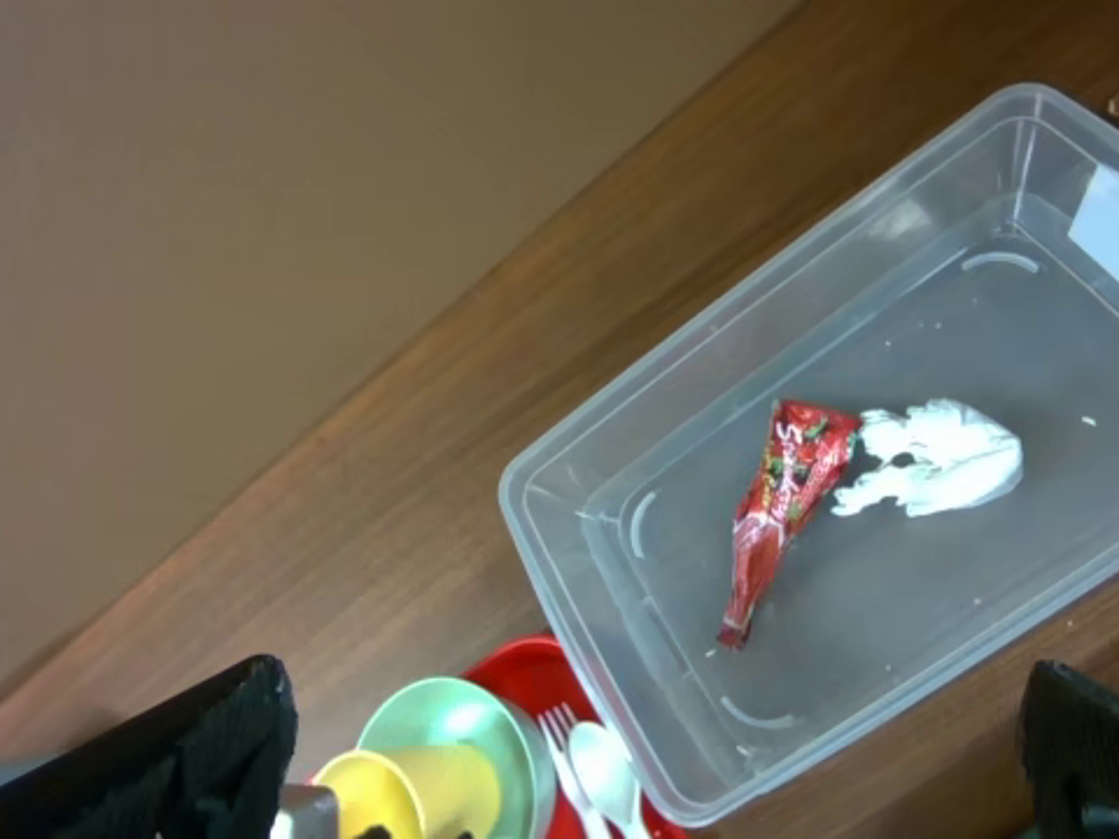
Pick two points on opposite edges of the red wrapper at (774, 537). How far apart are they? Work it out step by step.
Real size ≈ 13.5 cm
Endpoints: (735, 647), (821, 406)
Apparent size = sqrt((821 - 735)^2 + (647 - 406)^2) = 256 px
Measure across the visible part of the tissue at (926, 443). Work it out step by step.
Real size ≈ 5.5 cm
Endpoints: (926, 404), (926, 516)
Apparent size = 516 - 404 = 112 px
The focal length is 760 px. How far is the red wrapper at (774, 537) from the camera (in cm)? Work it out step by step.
Depth = focal length * real size / apparent size = 760 * 13.5 / 256 = 40.1 cm
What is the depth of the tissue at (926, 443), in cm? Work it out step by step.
Depth = focal length * real size / apparent size = 760 * 5.5 / 112 = 37.3 cm
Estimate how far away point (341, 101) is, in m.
0.390
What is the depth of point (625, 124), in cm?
50.6
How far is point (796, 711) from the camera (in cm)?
38.6
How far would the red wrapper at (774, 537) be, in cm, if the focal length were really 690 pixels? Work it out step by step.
Depth = focal length * real size / apparent size = 690 * 13.5 / 256 = 36.4 cm
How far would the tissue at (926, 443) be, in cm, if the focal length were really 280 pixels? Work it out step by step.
Depth = focal length * real size / apparent size = 280 * 5.5 / 112 = 13.8 cm
